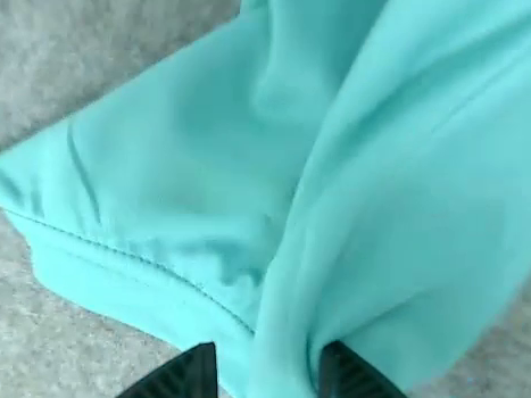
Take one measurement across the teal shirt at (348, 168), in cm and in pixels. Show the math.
Real size ≈ 12.8 cm
Edge pixels: (231, 21), (480, 333)
Size in pixels = √((480 - 231)² + (333 - 21)²) = 399 px
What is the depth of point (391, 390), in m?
0.110
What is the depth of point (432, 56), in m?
0.136
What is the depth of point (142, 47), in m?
0.172
